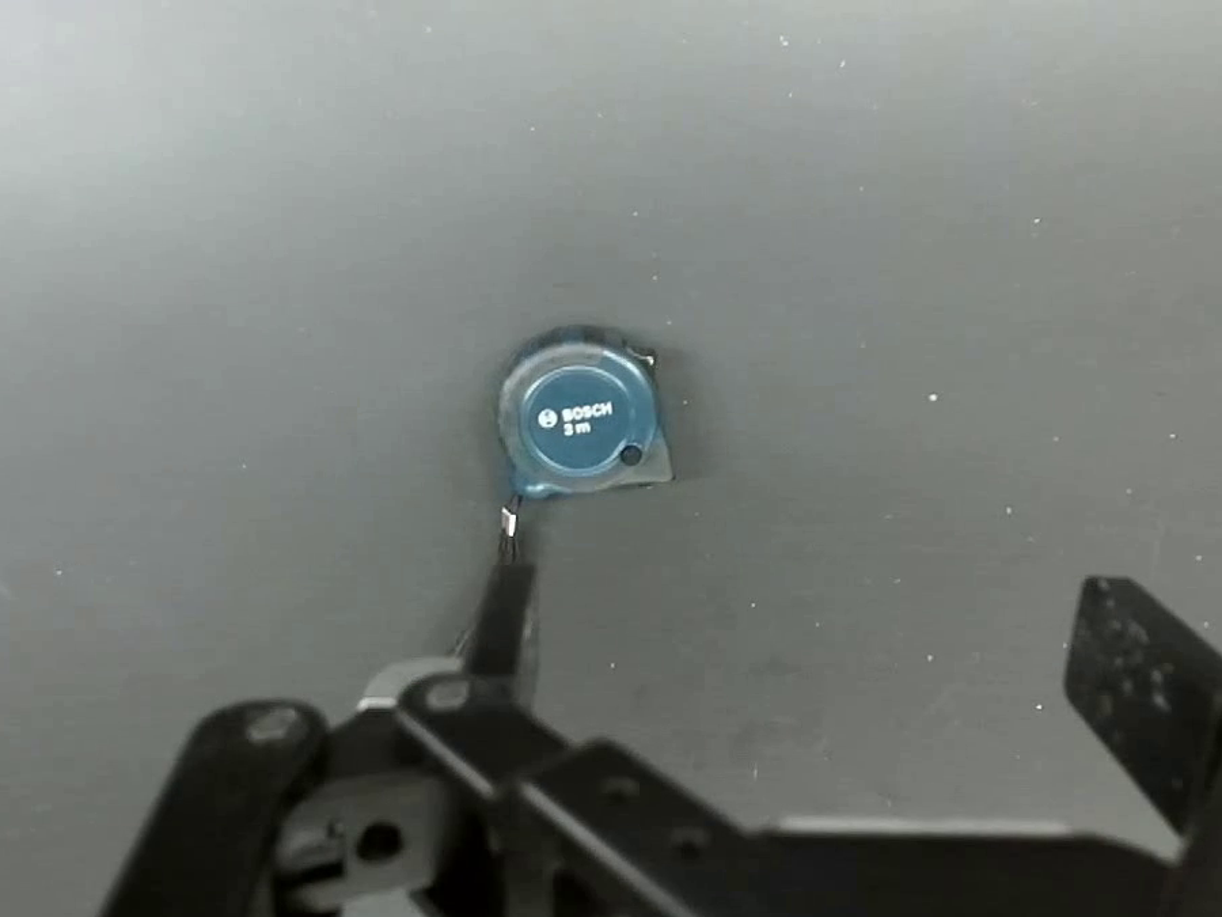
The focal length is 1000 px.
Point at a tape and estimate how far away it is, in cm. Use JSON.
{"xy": [580, 413], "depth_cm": 36.2}
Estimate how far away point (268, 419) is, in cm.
39.0
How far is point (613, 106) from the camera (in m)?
0.361
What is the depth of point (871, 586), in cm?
42.2
